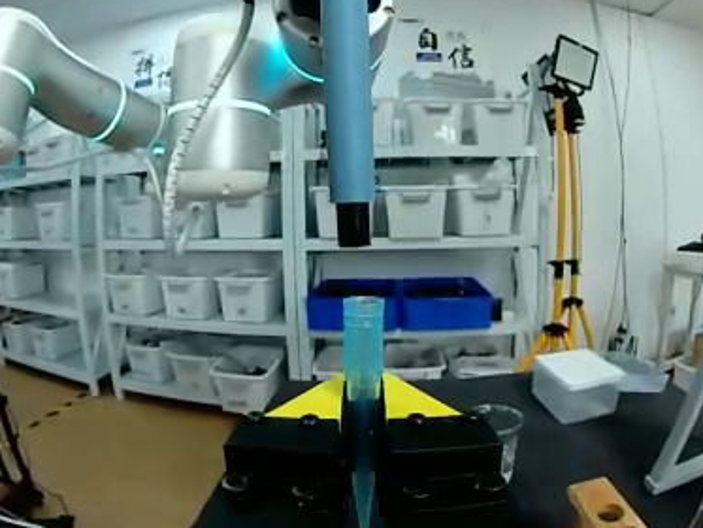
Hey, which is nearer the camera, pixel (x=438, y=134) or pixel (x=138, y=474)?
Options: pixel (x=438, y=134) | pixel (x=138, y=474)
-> pixel (x=138, y=474)
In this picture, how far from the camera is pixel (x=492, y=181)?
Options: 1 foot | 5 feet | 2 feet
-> 5 feet
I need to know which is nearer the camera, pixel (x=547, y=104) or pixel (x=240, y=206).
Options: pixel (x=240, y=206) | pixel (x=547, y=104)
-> pixel (x=547, y=104)
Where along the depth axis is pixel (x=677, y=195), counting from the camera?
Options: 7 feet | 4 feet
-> 7 feet
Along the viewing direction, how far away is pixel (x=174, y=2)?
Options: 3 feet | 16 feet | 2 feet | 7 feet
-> 7 feet
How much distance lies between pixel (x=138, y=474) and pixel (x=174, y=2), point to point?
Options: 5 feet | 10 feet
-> 10 feet
